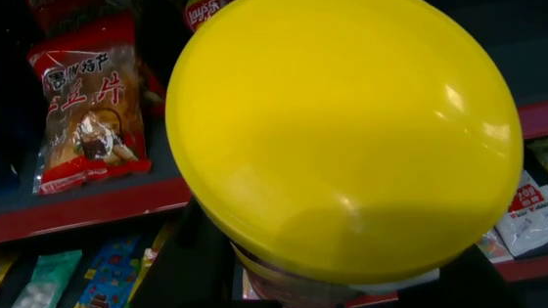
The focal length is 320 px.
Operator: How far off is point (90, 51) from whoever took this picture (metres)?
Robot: 0.476 m
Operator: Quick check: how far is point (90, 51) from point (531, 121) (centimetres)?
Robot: 58.0 cm
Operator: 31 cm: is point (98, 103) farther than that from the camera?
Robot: Yes
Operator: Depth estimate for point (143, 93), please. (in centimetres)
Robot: 52.0 cm
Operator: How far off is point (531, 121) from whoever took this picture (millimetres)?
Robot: 343 mm
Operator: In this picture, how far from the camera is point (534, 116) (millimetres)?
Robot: 343 mm
